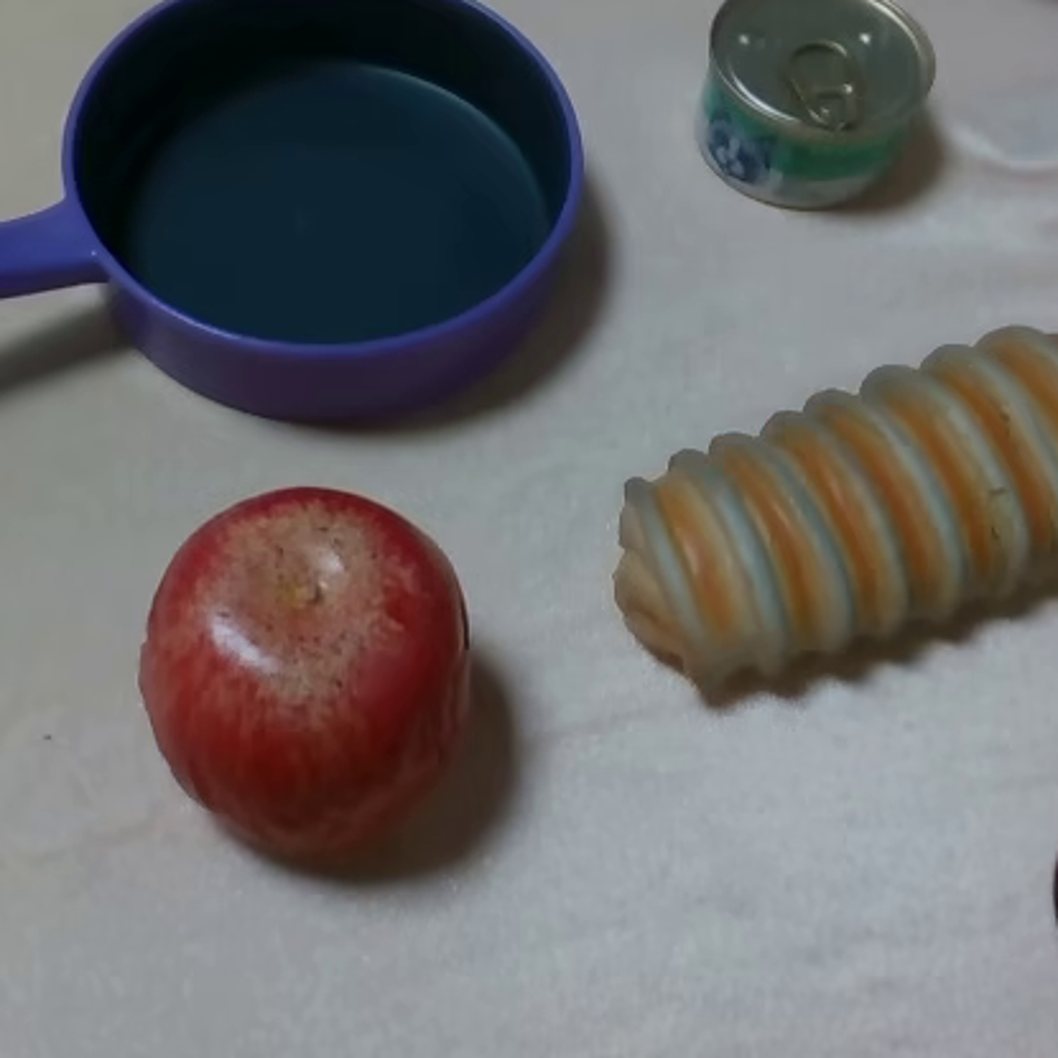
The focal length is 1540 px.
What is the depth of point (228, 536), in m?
0.330
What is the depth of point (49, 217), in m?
0.410
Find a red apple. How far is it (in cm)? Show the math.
Position in the image: (309, 661)
Endpoints: (192, 797), (424, 536)
Size in the image = √((424 - 192)² + (797 - 536)²) = 349 px
Physical size ≈ 7.5 cm
Depth = focal length × physical size / size in the image = 1540 × 7.5 / 349 = 33.1 cm
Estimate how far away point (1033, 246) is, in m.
0.471
